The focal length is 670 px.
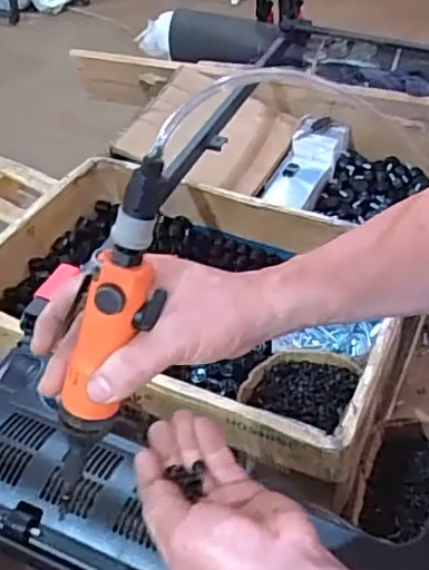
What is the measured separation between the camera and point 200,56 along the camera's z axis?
1.335 m

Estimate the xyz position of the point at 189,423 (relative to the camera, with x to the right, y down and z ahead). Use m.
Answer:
(-0.019, 0.107, 0.538)

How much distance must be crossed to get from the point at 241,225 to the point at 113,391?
23.22 inches

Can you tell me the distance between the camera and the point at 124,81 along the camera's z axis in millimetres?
1347

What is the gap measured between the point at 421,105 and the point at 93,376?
0.898 meters

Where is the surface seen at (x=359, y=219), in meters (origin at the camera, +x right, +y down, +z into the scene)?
(0.244, -0.110, 1.112)

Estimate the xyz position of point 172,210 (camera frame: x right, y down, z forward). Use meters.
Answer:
(-0.065, -0.115, 1.028)

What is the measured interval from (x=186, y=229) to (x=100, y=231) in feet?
0.458

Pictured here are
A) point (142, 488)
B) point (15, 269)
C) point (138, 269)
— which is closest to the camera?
point (138, 269)

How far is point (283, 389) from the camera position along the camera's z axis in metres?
0.863

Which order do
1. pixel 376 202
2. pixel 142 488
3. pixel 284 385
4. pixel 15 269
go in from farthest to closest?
pixel 376 202 → pixel 15 269 → pixel 284 385 → pixel 142 488

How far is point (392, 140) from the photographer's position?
115.6 cm

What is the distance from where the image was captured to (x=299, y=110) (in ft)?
4.030

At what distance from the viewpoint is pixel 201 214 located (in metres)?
1.002

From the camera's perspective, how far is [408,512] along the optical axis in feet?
2.585

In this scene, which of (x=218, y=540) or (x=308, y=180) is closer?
(x=218, y=540)

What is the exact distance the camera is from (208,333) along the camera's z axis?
444 millimetres

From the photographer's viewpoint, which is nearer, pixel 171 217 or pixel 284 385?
pixel 284 385

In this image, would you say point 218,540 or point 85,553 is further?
point 85,553

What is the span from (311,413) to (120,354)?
17.77 inches

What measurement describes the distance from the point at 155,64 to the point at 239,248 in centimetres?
48.7

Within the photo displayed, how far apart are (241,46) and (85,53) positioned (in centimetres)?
31.7

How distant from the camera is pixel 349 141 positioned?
117.1 cm
